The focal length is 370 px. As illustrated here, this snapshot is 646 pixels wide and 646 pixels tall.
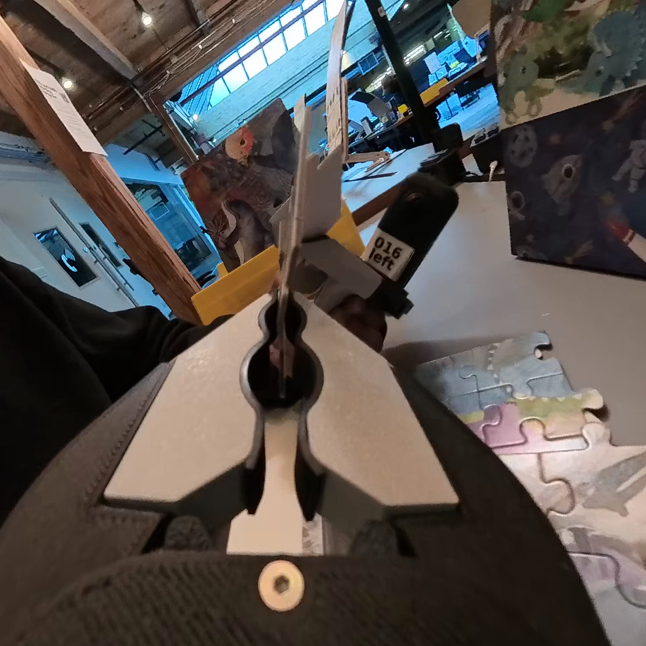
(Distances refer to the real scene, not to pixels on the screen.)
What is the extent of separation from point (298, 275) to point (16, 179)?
231.09 inches

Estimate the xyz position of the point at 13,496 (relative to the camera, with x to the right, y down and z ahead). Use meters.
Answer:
(-0.239, 0.133, 0.261)

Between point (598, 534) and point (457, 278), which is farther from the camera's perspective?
point (457, 278)

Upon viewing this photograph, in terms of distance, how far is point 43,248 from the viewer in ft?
13.495

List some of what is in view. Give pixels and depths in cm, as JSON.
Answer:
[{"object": "grey desk", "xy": [513, 305], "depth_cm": 30.7}, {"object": "partly joined jigsaw puzzle", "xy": [590, 479], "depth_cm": 17.3}]

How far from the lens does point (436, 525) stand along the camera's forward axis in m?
0.063

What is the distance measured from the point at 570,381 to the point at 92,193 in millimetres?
2127

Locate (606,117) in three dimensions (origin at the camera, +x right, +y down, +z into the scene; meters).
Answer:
(0.172, -0.126, 0.252)

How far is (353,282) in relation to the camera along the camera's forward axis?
0.208m

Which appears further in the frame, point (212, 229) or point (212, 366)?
point (212, 229)

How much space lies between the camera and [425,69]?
16.146 ft

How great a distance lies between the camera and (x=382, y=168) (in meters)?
1.269

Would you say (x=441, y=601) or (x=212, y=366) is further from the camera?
(x=212, y=366)

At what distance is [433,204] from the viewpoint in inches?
11.45

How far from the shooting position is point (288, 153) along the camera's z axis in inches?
23.52

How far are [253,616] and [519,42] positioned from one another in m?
0.376

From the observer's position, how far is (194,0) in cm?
443.9
